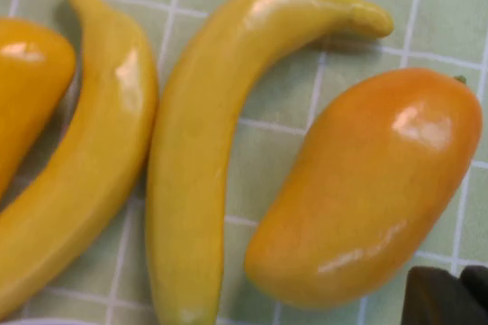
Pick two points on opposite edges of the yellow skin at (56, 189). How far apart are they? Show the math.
Actual size ≈ 14.5 cm
Opposite edges: (11, 311), (123, 14)
Size in the image = √((123 - 11)² + (311 - 14)²) = 317 px
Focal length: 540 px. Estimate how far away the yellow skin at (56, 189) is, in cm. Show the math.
Depth = focal length × actual size / size in the image = 540 × 14.5 / 317 = 24.7 cm
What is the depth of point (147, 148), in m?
0.25
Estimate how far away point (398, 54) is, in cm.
27.3
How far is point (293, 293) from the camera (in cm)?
22.4
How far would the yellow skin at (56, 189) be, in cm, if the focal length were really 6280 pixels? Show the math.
Depth = focal length × actual size / size in the image = 6280 × 14.5 / 317 = 287.3 cm
